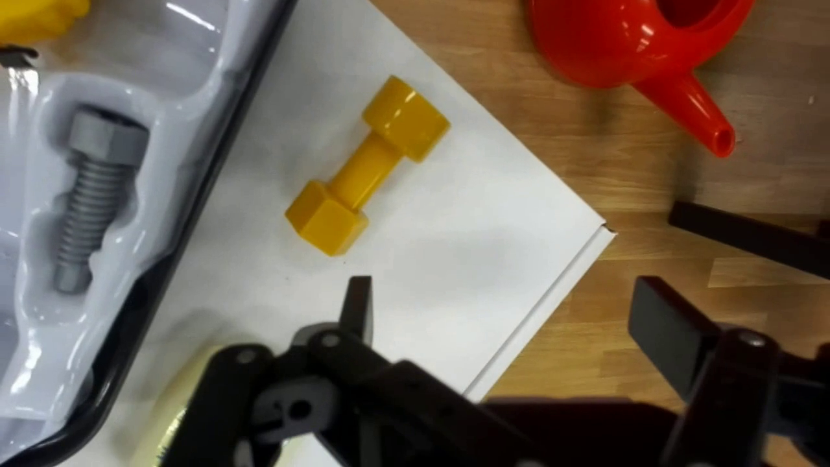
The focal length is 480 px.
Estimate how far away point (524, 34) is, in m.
0.304
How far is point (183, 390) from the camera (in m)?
0.180
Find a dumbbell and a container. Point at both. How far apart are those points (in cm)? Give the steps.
Dumbbell: pixel (364, 170), depth: about 17.8 cm
Container: pixel (179, 390), depth: about 18.2 cm
Offset across the image: about 11.0 cm
Depth offset = 18.2 - 17.8 = 0.4 cm
Straight-line distance = sqrt(offset across the image^2 + depth offset^2) = sqrt(11.0^2 + 0.4^2) = 11.0 cm
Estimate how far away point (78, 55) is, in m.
0.141
